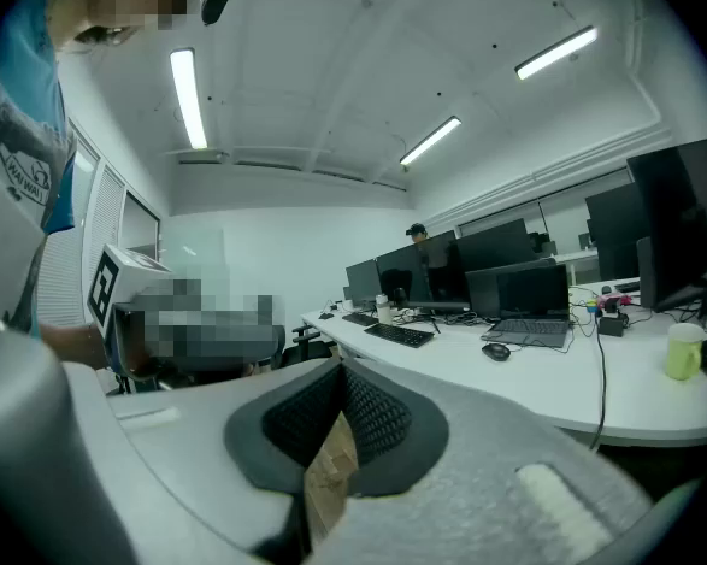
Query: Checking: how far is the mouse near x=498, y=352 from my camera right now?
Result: Close to 1.6 feet.
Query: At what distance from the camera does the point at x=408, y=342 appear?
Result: Its depth is about 2.6 feet.
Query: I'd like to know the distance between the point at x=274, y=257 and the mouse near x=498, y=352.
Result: ~9.5 feet
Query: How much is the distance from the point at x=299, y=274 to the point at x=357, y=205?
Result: Just about 6.4 feet.
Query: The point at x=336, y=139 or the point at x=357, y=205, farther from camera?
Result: That's the point at x=357, y=205.
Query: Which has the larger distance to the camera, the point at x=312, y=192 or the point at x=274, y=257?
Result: The point at x=312, y=192, by depth.
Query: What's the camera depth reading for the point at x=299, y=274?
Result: The depth is 9.5 feet.
